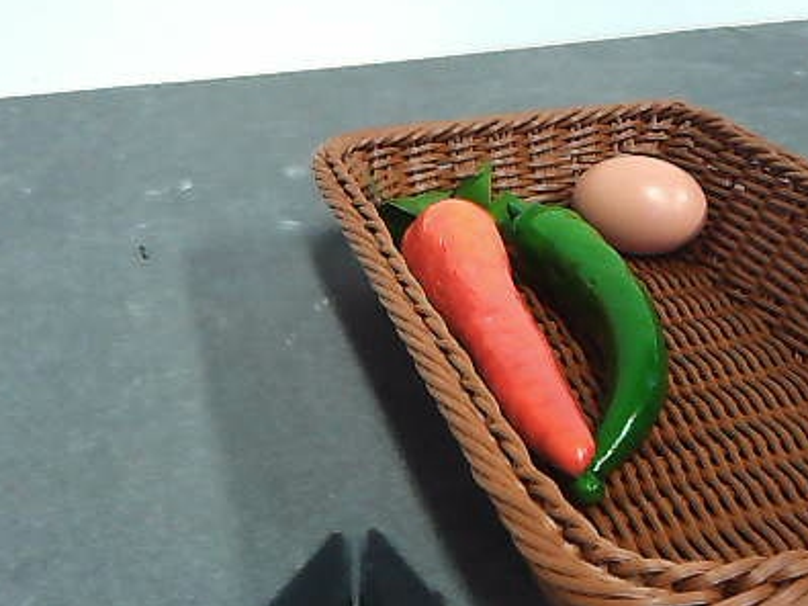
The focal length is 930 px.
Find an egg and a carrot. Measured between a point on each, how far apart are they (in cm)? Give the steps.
Egg: at (643, 201), depth ≈ 41.2 cm
Carrot: at (453, 246), depth ≈ 35.3 cm
Gap in the image plane ≈ 9.4 cm
Depth gap = 41.2 − 35.3 = 5.9 cm
Total distance = √(gap in the image plane² + depth gap²) = √(9.4² + 5.9²) = 11.1 cm
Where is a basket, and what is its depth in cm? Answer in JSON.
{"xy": [802, 502], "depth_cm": 29.1}
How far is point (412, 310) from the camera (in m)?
0.296
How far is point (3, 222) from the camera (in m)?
0.513
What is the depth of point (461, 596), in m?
0.277
